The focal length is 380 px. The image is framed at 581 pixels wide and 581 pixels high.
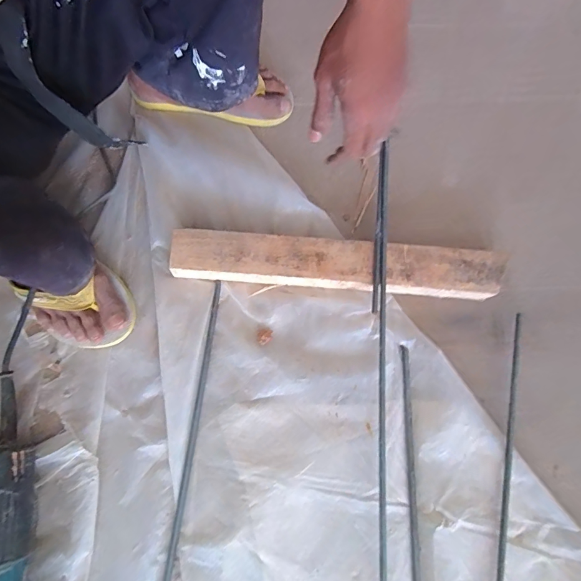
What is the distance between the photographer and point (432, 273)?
463mm

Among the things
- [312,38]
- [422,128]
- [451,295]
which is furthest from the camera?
[312,38]

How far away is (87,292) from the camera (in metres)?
0.41

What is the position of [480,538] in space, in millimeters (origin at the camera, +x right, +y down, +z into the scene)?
(195, 255, 418)

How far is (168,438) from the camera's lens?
41.2 cm

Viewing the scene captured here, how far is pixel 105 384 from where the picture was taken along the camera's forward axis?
0.43 meters

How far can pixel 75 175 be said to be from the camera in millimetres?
484

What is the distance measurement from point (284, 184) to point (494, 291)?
29.1cm

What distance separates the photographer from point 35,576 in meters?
0.37

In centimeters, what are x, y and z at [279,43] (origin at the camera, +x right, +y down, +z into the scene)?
(-2.3, -50.4, 74.2)

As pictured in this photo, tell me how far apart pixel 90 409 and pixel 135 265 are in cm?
17.5

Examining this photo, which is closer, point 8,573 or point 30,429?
point 8,573

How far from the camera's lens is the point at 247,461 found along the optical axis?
41.4 centimetres

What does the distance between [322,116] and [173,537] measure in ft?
1.46

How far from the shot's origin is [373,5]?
0.859ft

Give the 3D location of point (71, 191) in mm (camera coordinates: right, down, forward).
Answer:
(-291, -132, 476)

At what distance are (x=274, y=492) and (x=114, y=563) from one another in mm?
172

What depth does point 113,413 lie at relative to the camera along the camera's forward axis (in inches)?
16.58

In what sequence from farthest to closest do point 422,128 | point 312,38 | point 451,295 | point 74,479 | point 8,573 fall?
point 312,38, point 422,128, point 451,295, point 74,479, point 8,573

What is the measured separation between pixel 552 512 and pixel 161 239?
53.9cm

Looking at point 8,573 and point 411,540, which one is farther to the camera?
point 411,540

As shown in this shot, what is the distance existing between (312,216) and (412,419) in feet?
0.88

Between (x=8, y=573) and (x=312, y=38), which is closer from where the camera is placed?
(x=8, y=573)
